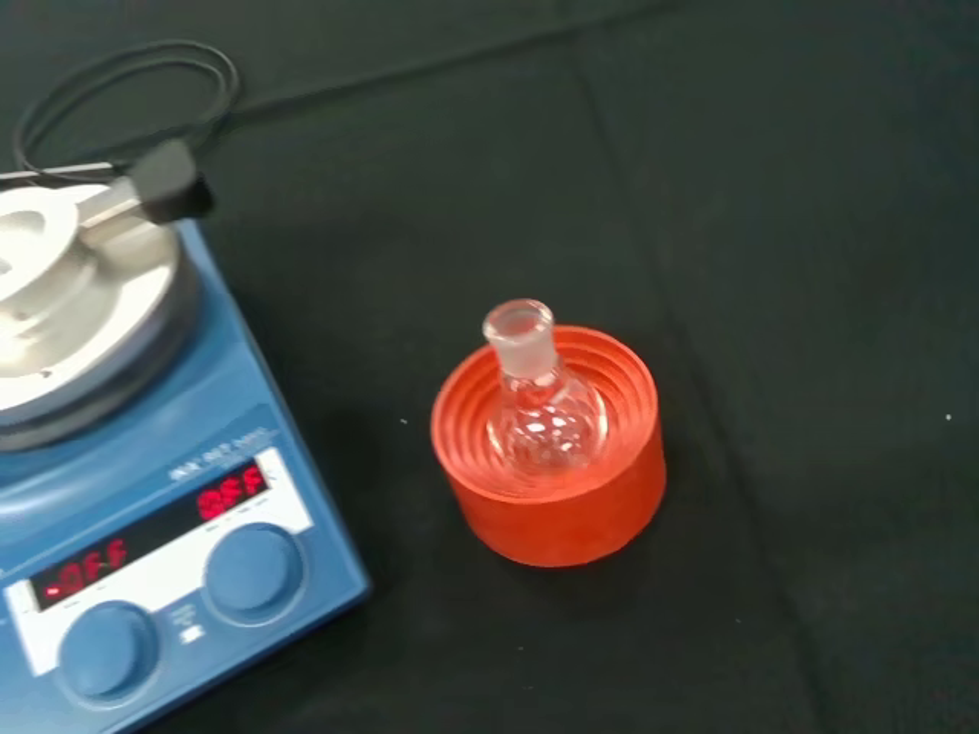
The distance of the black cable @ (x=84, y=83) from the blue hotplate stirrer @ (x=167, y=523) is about 18 in.
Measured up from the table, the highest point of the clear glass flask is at 4 in.
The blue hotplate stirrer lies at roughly 15 in from the camera.
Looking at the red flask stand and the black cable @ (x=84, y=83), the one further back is the black cable.
